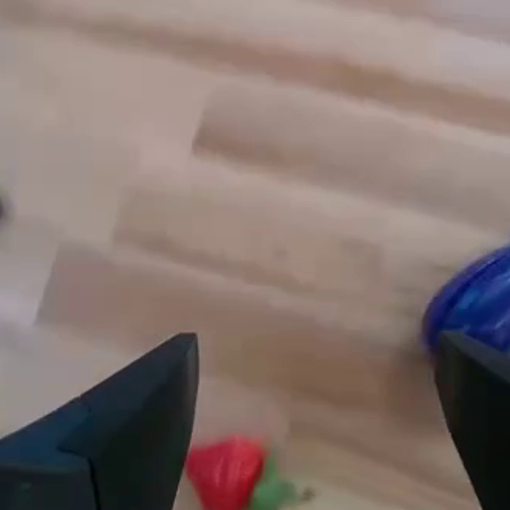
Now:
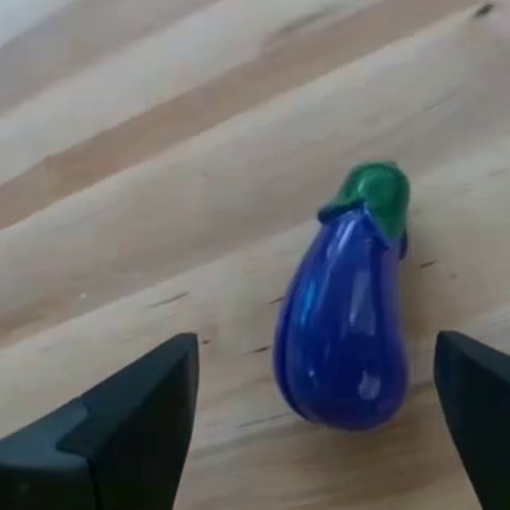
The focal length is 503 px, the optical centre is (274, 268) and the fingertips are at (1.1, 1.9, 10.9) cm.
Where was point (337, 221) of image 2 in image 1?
out of view
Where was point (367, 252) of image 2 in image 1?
out of view
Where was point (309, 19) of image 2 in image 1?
out of view
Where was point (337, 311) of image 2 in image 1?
[489, 313]
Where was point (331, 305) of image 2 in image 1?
[488, 307]
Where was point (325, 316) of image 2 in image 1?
[481, 310]
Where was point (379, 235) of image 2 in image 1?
out of view
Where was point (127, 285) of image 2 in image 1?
[345, 187]
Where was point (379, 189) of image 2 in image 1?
out of view
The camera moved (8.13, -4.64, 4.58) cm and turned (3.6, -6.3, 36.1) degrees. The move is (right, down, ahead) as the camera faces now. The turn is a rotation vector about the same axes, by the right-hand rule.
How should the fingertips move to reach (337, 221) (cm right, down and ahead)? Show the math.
Match in image 1: out of view, so can't triangulate
Depth ≈ 13.4 cm
Right of the camera = (x - centre x) × depth / focal length = (337 - 274) × 13.4 / 503 = 1.7 cm
Down from the camera = (y - centre y) × depth / focal length = (221 - 268) × 13.4 / 503 = -1.3 cm
From the fingertips = (right, down, depth) - fingertips = (1.7, -1.3, 13.4) - (1.1, 1.9, 10.9) = (0.6, -3.2, 2.5) cm
Would the fingertips close on that exact spot? no
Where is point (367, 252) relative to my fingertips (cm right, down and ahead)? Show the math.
Match in image 1: out of view, so can't triangulate
Depth ≈ 13.1 cm
Right of the camera = (x - centre x) × depth / focal length = (367 - 274) × 13.1 / 503 = 2.4 cm
Down from the camera = (y - centre y) × depth / focal length = (252 - 268) × 13.1 / 503 = -0.4 cm
From the fingertips = (right, down, depth) - fingertips = (2.4, -0.4, 13.1) - (1.1, 1.9, 10.9) = (1.3, -2.3, 2.2) cm
Would the fingertips close on that exact spot? no
